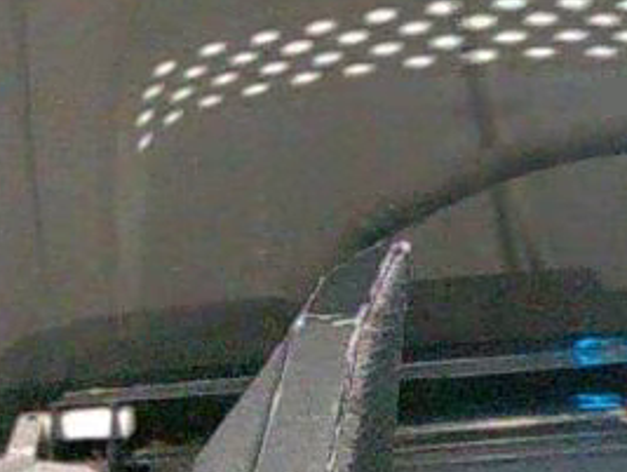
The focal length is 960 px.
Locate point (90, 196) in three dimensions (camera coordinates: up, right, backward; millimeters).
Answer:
(17, -89, -405)

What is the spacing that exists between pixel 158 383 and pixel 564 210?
0.180 meters

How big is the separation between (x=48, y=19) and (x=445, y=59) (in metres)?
0.156

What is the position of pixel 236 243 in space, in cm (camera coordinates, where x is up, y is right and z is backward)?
(-0.2, -3.0, -40.4)

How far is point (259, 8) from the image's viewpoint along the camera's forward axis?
369mm

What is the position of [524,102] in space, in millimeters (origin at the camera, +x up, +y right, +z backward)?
(53, 83, -367)

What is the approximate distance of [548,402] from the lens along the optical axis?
0.376 meters

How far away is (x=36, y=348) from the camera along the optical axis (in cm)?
42.2

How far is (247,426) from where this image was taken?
8.5cm

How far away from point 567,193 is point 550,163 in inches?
0.57

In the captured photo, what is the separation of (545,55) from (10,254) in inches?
9.11

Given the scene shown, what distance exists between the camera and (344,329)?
9.1cm

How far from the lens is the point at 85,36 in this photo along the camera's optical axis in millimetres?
385

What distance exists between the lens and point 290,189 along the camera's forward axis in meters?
0.393

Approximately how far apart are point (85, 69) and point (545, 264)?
0.200m

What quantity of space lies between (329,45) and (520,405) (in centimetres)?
16.0

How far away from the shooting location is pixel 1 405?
1.386 feet

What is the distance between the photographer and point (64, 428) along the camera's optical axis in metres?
0.387
